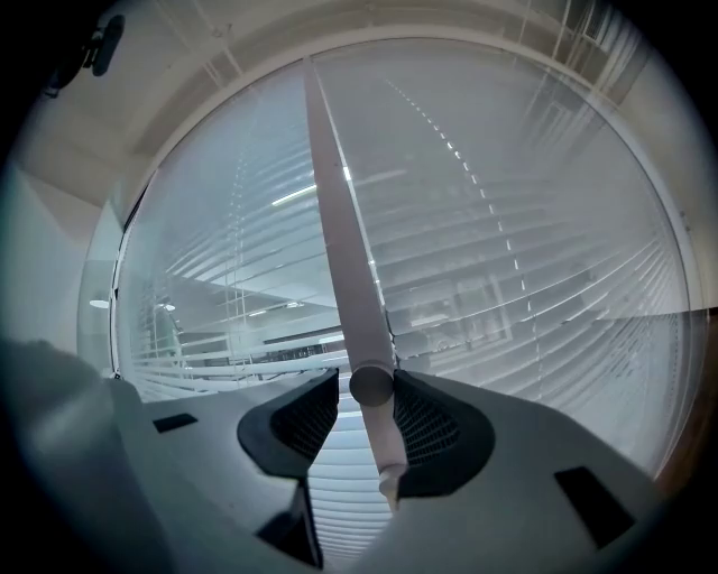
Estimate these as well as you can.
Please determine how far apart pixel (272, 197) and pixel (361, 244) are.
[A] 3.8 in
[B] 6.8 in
[B] 6.8 in

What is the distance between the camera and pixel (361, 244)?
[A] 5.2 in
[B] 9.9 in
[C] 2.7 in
[A] 5.2 in

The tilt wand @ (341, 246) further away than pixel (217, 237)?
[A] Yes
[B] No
[B] No

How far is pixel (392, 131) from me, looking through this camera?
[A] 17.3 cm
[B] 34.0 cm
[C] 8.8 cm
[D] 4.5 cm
[A] 17.3 cm

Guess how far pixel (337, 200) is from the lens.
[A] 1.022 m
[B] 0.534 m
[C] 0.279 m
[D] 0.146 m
[D] 0.146 m

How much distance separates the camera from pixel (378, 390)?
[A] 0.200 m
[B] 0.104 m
[B] 0.104 m

